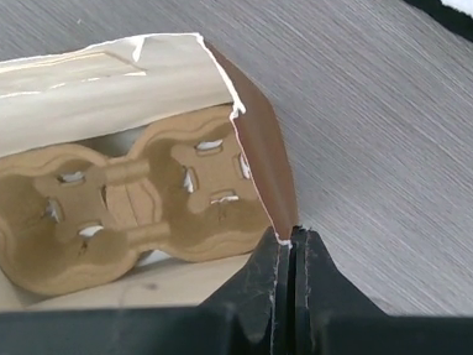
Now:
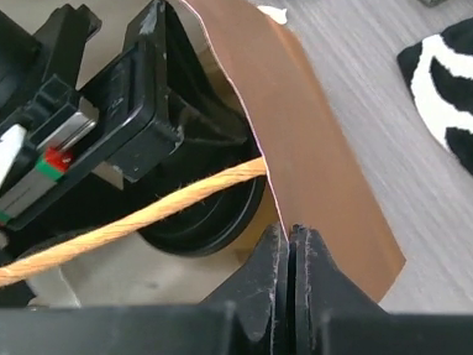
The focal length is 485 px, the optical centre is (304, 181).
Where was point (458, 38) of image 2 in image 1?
out of view
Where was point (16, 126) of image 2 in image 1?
out of view
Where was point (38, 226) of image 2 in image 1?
out of view
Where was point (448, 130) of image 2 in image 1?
out of view
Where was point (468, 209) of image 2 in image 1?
[399, 35]
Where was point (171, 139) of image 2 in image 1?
moved
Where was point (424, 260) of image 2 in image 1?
[362, 106]
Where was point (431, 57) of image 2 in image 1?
out of view
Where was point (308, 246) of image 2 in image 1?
on the gripper
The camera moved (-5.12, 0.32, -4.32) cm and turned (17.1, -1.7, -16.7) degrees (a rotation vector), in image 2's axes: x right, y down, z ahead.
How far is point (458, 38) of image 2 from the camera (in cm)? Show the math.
In image 1: out of view, so can't triangulate
Depth ≈ 47.1 cm
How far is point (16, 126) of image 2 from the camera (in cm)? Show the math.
In image 1: out of view, so can't triangulate
Depth ≈ 14.0 cm
